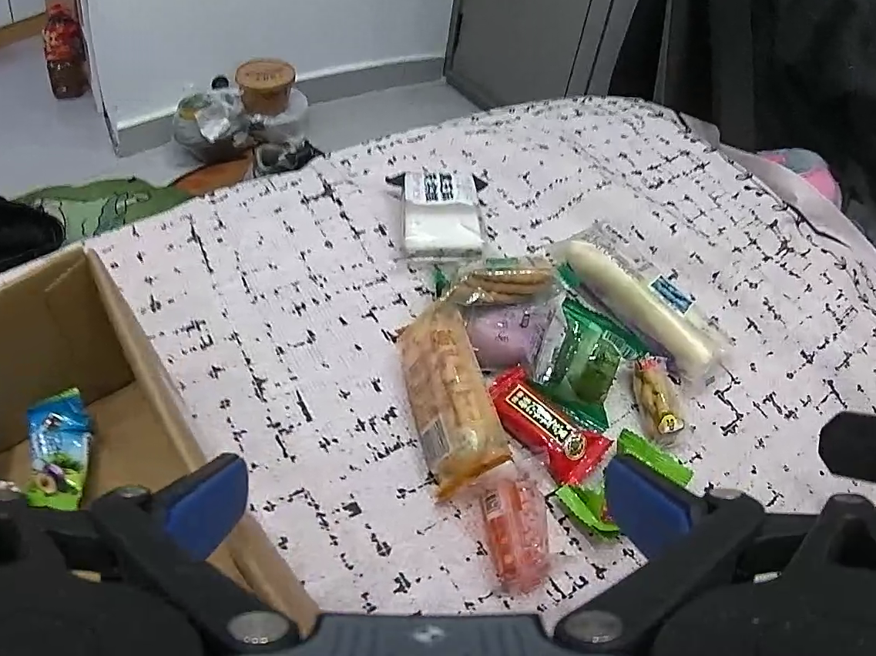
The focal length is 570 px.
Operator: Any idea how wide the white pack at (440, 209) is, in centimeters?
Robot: 5.3cm.
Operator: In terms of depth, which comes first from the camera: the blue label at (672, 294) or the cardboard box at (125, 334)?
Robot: The cardboard box.
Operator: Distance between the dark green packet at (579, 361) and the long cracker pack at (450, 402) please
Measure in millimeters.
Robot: 78mm.
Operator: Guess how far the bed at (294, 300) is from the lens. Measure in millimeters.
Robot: 345mm.
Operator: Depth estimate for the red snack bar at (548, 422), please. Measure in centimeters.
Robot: 28.7cm.
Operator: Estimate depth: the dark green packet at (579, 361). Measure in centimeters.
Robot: 29.7cm.
